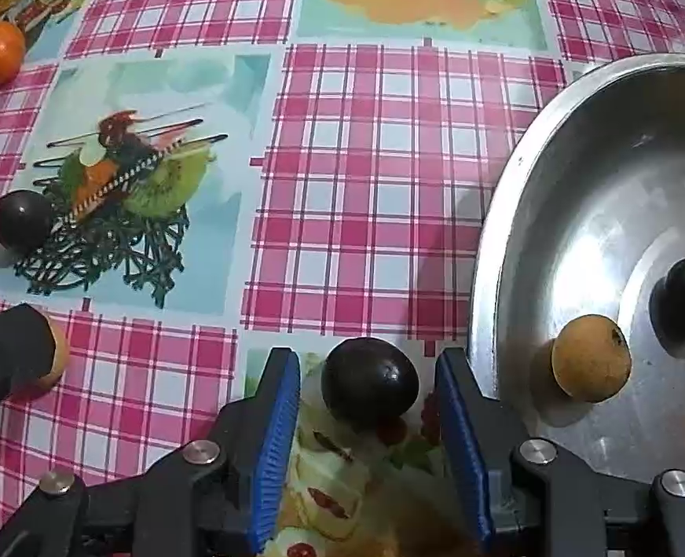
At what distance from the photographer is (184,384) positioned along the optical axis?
151 millimetres

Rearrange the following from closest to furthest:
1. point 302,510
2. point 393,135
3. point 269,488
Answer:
point 269,488, point 302,510, point 393,135

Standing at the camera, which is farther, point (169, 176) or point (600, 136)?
point (169, 176)

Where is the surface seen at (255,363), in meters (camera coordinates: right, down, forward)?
(-0.028, 0.028, 0.152)

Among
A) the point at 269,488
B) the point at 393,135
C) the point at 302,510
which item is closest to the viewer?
the point at 269,488

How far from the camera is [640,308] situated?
14.9cm

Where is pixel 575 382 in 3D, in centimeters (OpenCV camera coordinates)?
(6.8, 3.2, 12.8)

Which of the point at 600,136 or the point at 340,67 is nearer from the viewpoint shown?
the point at 600,136

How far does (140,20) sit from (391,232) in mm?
172

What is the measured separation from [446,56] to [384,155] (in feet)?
0.19

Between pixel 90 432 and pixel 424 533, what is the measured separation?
0.381 feet

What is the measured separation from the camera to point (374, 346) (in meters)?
0.14

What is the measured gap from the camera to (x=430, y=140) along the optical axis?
0.17m

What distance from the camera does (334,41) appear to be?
0.19 meters

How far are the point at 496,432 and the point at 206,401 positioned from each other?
0.10 m

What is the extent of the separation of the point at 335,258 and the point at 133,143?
0.329 feet

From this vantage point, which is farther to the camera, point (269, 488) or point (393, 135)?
point (393, 135)

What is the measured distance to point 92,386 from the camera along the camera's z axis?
0.15 metres

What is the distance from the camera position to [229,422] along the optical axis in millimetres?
92

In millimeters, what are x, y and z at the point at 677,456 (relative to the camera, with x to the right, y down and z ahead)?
(116, 66, 132)

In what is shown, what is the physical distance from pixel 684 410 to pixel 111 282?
21.4 centimetres

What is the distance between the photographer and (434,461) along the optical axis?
14.0 centimetres

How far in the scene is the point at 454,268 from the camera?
0.16m
